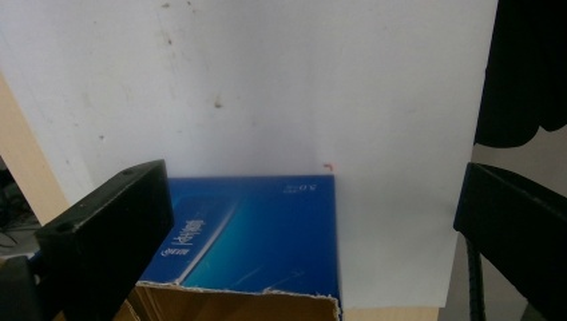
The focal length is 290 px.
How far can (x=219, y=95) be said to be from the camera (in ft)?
0.992

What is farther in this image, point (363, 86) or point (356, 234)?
point (356, 234)

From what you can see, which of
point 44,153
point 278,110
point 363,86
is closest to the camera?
point 363,86

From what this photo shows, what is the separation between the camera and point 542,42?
13.15 inches

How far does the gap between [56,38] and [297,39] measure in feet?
0.820

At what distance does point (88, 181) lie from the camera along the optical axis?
14.84 inches

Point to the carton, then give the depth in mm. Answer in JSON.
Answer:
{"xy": [261, 226], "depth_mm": 251}

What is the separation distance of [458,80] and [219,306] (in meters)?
0.315

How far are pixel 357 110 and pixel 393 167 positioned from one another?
0.251 feet

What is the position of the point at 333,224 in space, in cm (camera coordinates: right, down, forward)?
(4.2, 5.4, 24.8)

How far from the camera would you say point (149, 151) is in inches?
13.56

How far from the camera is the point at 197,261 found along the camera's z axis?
21.7cm

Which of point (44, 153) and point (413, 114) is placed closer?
point (413, 114)

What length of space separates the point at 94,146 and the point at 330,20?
1.010ft

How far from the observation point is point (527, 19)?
334mm

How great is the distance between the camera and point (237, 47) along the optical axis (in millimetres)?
279

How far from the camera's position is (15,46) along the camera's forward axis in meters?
0.307

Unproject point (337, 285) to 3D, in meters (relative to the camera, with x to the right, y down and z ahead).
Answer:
(0.035, 0.082, 0.190)
